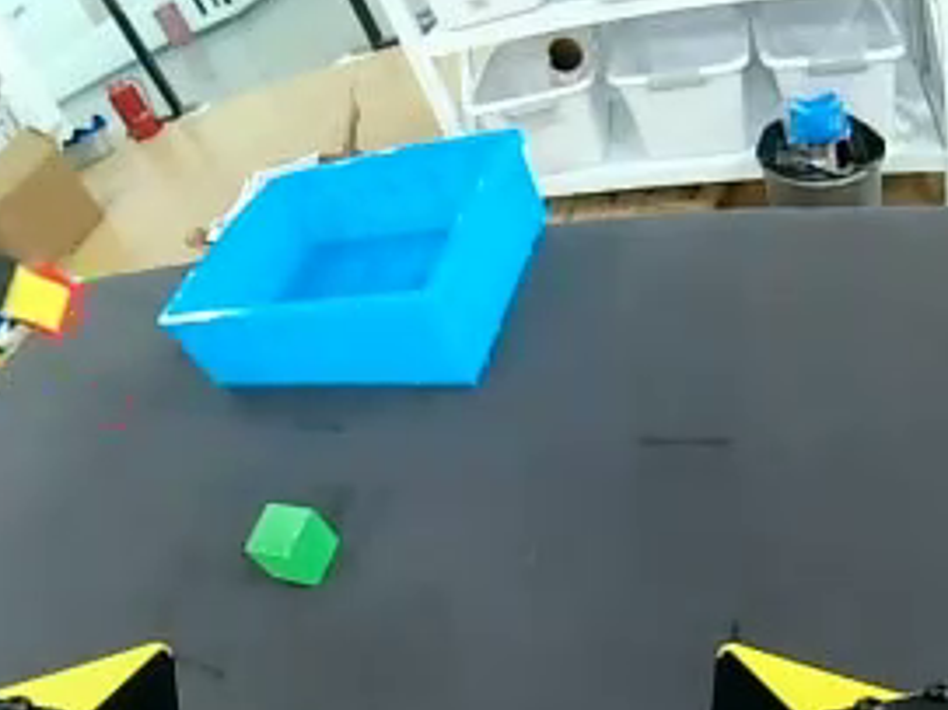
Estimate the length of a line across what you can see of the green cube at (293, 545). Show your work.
Real size ≈ 4.6 cm
Opposite edges: (246, 545), (337, 545)
Size in pixels = 337 - 246 = 91 px
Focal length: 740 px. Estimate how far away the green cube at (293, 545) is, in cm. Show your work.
Distance = focal length × real size / size in pixels = 740 × 4.6 / 91 = 37.4 cm
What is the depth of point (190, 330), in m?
0.468
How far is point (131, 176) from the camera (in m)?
3.508
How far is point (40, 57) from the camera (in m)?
3.826
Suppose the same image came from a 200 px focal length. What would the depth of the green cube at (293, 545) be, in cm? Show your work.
Distance = focal length × real size / size in pixels = 200 × 4.6 / 91 = 10.1 cm
